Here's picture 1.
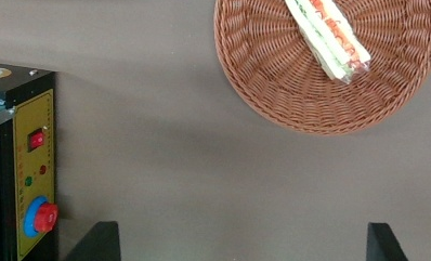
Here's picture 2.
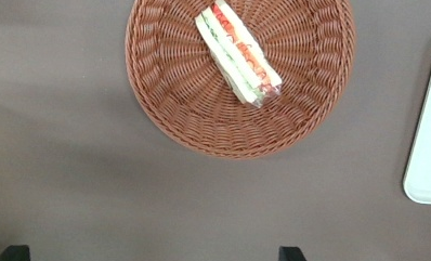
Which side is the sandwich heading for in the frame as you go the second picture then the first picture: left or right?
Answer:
right
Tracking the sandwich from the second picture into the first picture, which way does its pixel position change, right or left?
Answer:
right
